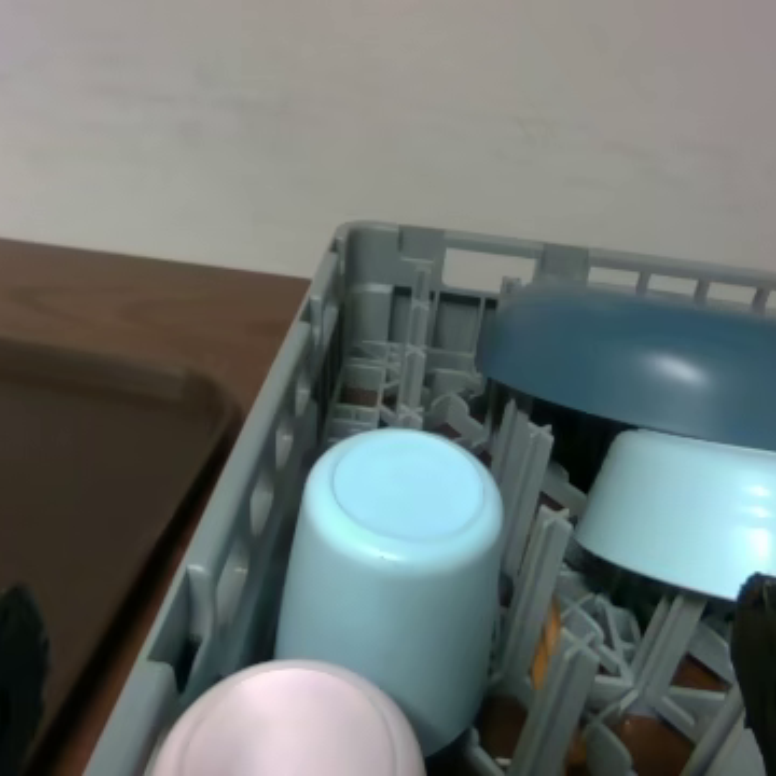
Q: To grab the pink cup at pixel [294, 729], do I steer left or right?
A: Left.
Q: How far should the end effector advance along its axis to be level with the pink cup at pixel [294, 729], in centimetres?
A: 2.7cm.
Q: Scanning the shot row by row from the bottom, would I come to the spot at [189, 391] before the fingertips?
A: No.
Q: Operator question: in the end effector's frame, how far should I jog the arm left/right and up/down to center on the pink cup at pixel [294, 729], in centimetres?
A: Left 1.6cm and down 5.1cm.
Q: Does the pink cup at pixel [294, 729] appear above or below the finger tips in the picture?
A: Below.
